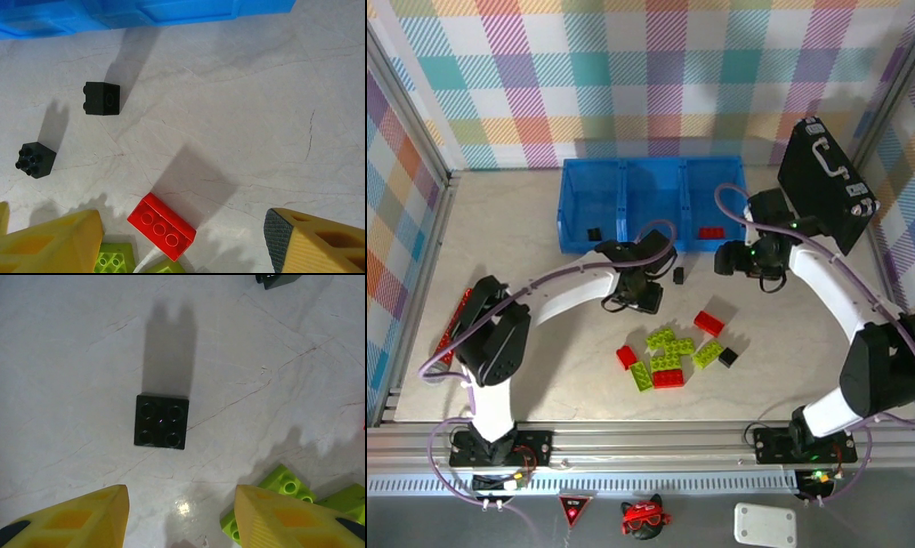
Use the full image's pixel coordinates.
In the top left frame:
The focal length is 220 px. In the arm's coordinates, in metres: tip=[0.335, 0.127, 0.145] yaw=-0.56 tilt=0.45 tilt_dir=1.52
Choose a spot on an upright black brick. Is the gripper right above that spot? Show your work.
Upright black brick: pixel (35, 159)
Spot straight below the gripper: (213, 163)
Gap right in the image ≈ -0.195 m
Gap up in the image ≈ 0.002 m
Image right, in the arm's axes = (cos(yaw), sin(yaw)) = (cos(-0.56), sin(-0.56)) = (0.847, -0.531)
Image up, in the arm's axes = (-sin(yaw), cos(yaw)) = (0.531, 0.847)
Move = gap right × image right + gap up × image up = -0.195 × (0.847, -0.531) + 0.002 × (0.531, 0.847) = (-0.164, 0.105) m
Goal = tip + move = (0.335, 0.127) + (-0.164, 0.105) = (0.171, 0.232) m
Length of the move = √((-0.164)² + 0.105²) = 0.195 m
Lined up (within 0.02 m)? 0.195 ≥ 0.02, so no
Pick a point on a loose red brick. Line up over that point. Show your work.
Loose red brick: pixel (161, 227)
Spot straight below the gripper: (213, 163)
Gap right in the image ≈ -0.049 m
Gap up in the image ≈ -0.063 m
Image right, in the arm's axes = (cos(yaw), sin(yaw)) = (cos(-0.56), sin(-0.56)) = (0.847, -0.531)
Image up, in the arm's axes = (-sin(yaw), cos(yaw)) = (0.531, 0.847)
Move = gap right × image right + gap up × image up = -0.049 × (0.847, -0.531) + (-0.063) × (0.531, 0.847) = (-0.075, -0.027) m
Goal = tip + move = (0.335, 0.127) + (-0.075, -0.027) = (0.260, 0.100) m
Length of the move = √((-0.075)² + (-0.027)²) = 0.080 m
Already lined up (within 0.02 m)? 0.080 ≥ 0.02, so no
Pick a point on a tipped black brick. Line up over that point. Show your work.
Tipped black brick: pixel (103, 98)
Spot straight below the gripper: (213, 163)
Gap right in the image ≈ -0.100 m
Gap up in the image ≈ 0.065 m
Image right, in the arm's axes = (cos(yaw), sin(yaw)) = (cos(-0.56), sin(-0.56)) = (0.847, -0.531)
Image up, in the arm's axes = (-sin(yaw), cos(yaw)) = (0.531, 0.847)
Move = gap right × image right + gap up × image up = -0.100 × (0.847, -0.531) + 0.065 × (0.531, 0.847) = (-0.050, 0.108) m
Goal = tip + move = (0.335, 0.127) + (-0.050, 0.108) = (0.285, 0.235) m
Length of the move = √((-0.050)² + 0.108²) = 0.119 m
Already lined up (within 0.02 m)? 0.119 ≥ 0.02, so no
